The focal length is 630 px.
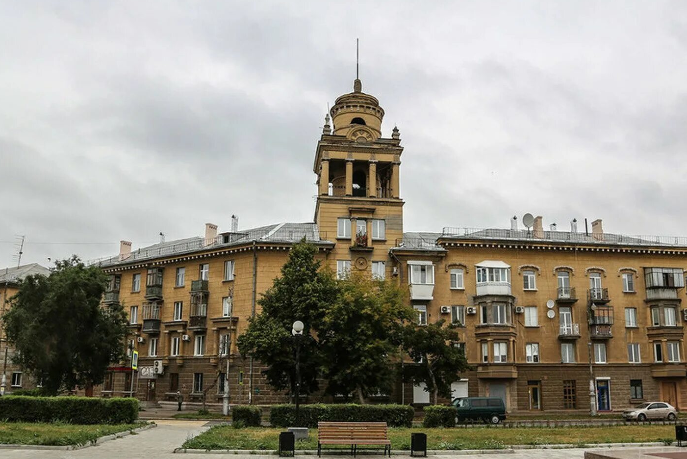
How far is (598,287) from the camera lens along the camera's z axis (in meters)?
48.1

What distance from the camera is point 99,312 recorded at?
37.3 metres

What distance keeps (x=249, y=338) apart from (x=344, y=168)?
19515 mm

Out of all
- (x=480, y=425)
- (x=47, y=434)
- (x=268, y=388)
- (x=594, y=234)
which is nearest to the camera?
(x=47, y=434)

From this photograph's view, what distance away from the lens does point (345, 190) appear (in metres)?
47.4

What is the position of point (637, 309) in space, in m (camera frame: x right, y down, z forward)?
(23.01, 6.26, 48.18)

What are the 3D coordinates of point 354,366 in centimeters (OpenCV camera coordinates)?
(64, 772, 3518)

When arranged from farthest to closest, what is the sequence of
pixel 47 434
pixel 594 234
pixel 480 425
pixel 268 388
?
pixel 594 234
pixel 268 388
pixel 480 425
pixel 47 434

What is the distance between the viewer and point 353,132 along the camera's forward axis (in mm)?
49049

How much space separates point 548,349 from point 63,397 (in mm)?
33460

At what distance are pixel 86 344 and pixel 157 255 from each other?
17.8m

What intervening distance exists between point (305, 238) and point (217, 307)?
1099 centimetres

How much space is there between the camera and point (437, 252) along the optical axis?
4552cm

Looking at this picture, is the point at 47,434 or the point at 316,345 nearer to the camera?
the point at 47,434

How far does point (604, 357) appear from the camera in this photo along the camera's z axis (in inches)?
1845

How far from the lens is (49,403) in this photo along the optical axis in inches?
1054

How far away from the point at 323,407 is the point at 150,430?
24.5 ft

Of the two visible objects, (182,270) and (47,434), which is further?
(182,270)

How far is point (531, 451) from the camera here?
1937 cm

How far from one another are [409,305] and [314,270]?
8846 millimetres

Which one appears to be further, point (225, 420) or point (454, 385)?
point (454, 385)

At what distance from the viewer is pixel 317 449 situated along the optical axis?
18159 millimetres

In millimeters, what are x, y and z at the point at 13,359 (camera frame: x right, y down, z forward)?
(-19252, 7620, 37249)
